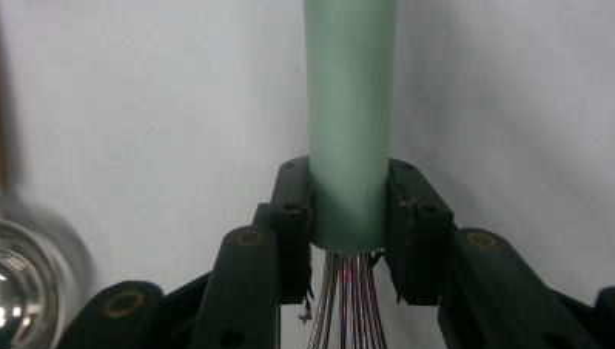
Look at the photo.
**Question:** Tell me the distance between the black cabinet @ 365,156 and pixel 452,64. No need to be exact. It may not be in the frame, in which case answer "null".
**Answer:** null

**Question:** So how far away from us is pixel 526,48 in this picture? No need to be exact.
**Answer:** 127 millimeters

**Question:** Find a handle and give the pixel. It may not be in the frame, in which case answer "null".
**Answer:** 350,102

